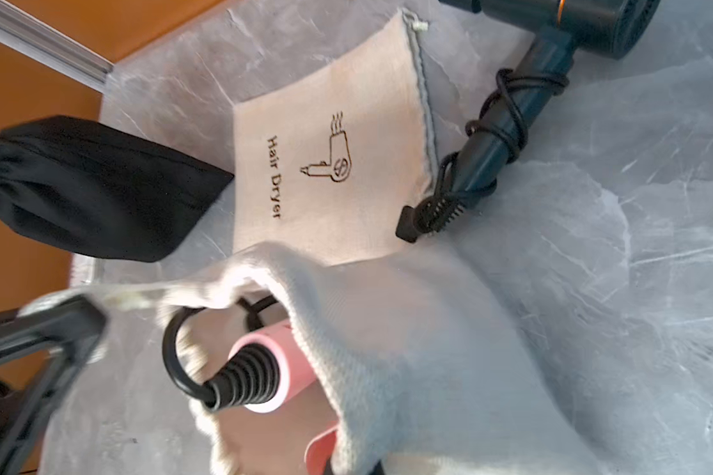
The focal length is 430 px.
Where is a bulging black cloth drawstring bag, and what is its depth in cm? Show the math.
Position in the image: (79, 184)
Edge pixels: (72, 252), (114, 129)
Apparent size = √((114 − 72)² + (252 − 129)²) = 130 px
Real size ≈ 12.8 cm
Distance = focal length × real size / apparent size = 430 × 12.8 / 130 = 42.3 cm
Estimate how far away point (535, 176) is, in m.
0.333
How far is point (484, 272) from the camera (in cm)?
33.8
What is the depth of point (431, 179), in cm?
36.6
